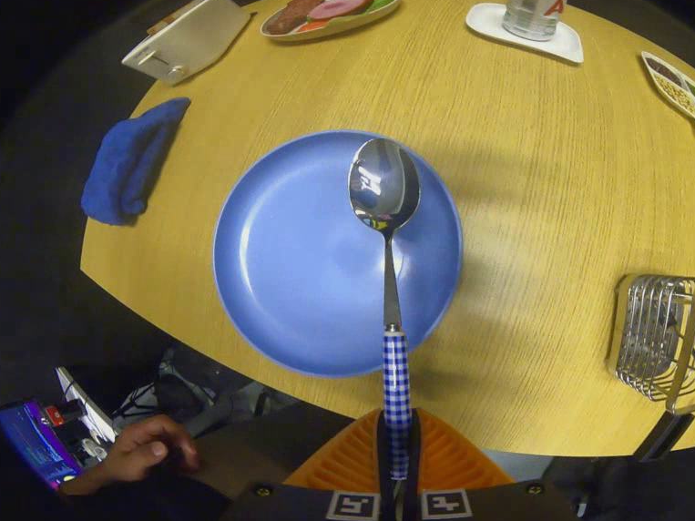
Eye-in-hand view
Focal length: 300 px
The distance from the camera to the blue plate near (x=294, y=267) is 25.0 centimeters.
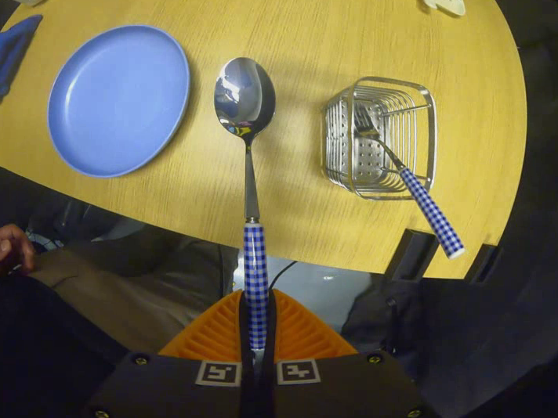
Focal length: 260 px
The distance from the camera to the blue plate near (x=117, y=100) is 23.5 centimeters.
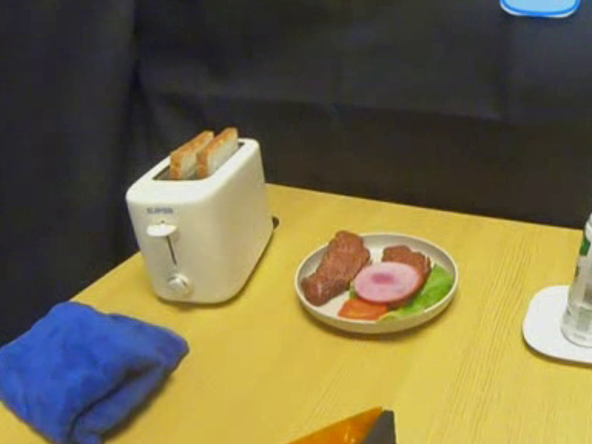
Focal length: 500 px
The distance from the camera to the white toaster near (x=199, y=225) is 59.5 centimeters.
